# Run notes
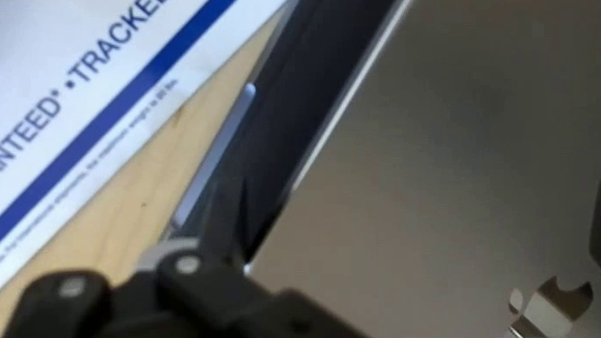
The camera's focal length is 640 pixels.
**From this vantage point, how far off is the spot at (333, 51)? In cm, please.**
19.4 centimeters.

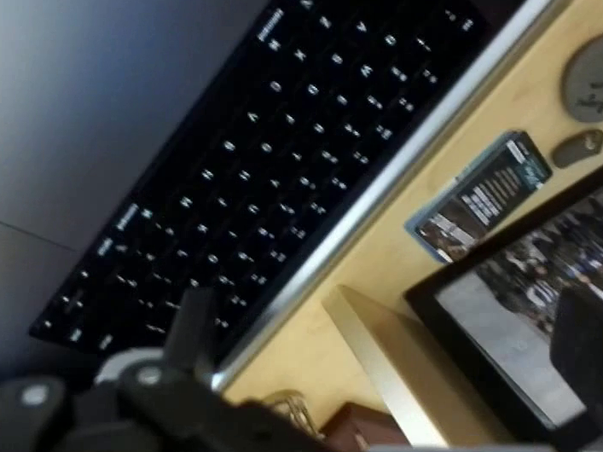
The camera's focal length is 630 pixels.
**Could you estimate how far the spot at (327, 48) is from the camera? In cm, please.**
Looks like 30.7 centimeters.

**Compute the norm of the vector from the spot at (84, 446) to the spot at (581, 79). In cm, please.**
They're about 35.7 centimeters apart.

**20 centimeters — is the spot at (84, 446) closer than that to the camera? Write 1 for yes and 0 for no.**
1

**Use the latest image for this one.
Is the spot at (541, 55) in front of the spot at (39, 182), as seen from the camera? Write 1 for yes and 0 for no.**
0

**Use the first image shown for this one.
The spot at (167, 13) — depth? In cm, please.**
Estimated at 18.4 centimeters.

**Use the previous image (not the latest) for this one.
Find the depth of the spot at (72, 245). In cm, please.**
Maybe 20.8 centimeters.

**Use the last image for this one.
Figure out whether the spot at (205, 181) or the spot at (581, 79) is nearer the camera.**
The spot at (205, 181), it seems.

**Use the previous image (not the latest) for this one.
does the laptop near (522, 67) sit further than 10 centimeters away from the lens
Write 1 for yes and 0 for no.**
1

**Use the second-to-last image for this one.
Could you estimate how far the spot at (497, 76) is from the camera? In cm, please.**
About 21.0 centimeters from the camera.

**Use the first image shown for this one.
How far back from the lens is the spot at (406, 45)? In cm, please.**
I'd say 19.7 centimeters.

